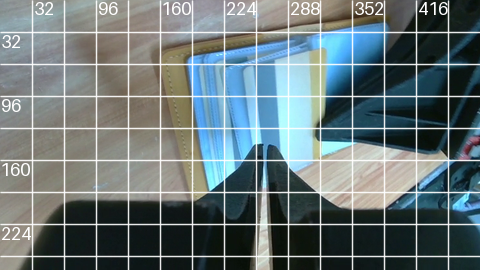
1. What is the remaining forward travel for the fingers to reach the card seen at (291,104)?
35mm
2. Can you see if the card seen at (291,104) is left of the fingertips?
no
